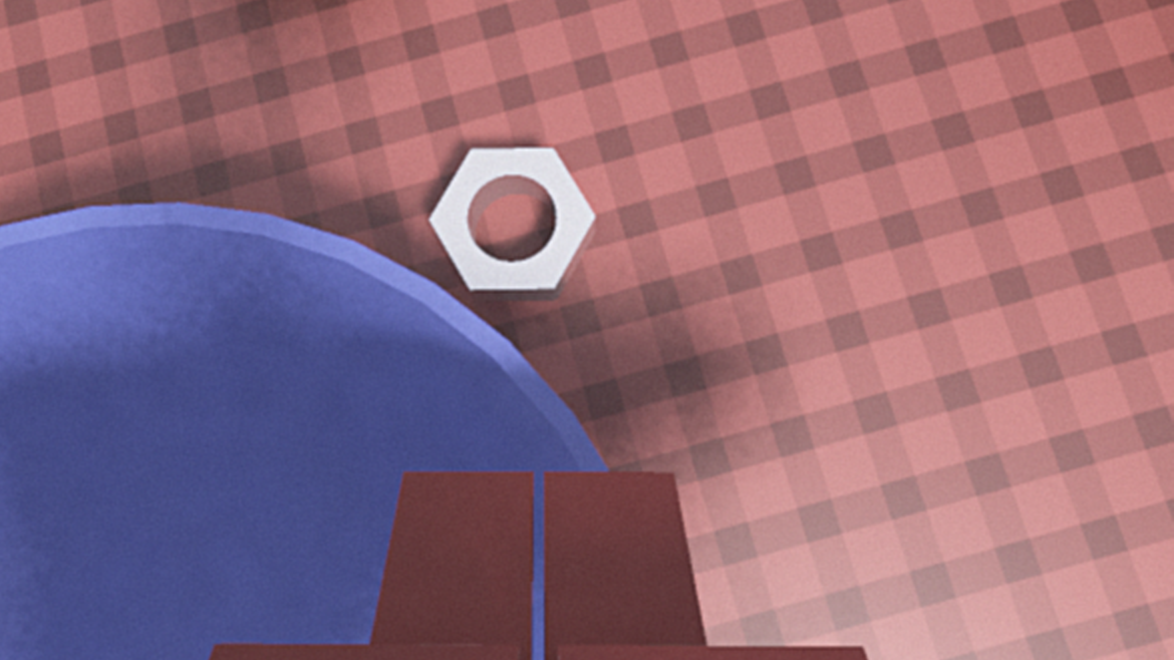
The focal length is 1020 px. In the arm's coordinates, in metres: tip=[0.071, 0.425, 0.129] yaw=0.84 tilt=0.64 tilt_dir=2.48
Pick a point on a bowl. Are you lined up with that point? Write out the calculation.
Bowl: at (165, 466)
Spot straight below the gripper: (554, 494)
Offset right in the image ≈ -0.071 m
Offset up in the image ≈ 0.004 m
Image right, in the arm's axes = (cos(yaw), sin(yaw)) = (cos(0.84), sin(0.84)) = (0.667, 0.745)
Image up, in the arm's axes = (-sin(yaw), cos(yaw)) = (-0.745, 0.667)
Move = offset right * image right + offset up * image up = -0.071 * (0.667, 0.745) + 0.004 * (-0.745, 0.667) = (-0.050, -0.050) m
New position = tip + move = (0.071, 0.425) + (-0.050, -0.050) = (0.021, 0.375) m
Length of the move = sqrt((-0.050)^2 + (-0.050)^2) = 0.071 m
Lined up (within 0.02 m)? 0.071 >= 0.02, so no
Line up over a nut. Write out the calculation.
Nut: at (498, 183)
Spot straight below the gripper: (554, 494)
Offset right in the image ≈ -0.010 m
Offset up in the image ≈ 0.055 m
Image right, in the arm's axes = (cos(yaw), sin(yaw)) = (cos(0.84), sin(0.84)) = (0.667, 0.745)
Image up, in the arm's axes = (-sin(yaw), cos(yaw)) = (-0.745, 0.667)
Move = offset right * image right + offset up * image up = -0.010 * (0.667, 0.745) + 0.055 * (-0.745, 0.667) = (-0.048, 0.029) m
New position = tip + move = (0.071, 0.425) + (-0.048, 0.029) = (0.023, 0.454) m
Length of the move = sqrt((-0.048)^2 + 0.029^2) = 0.056 m
Lined up before moving (within 0.02 m)? 0.056 >= 0.02, so no
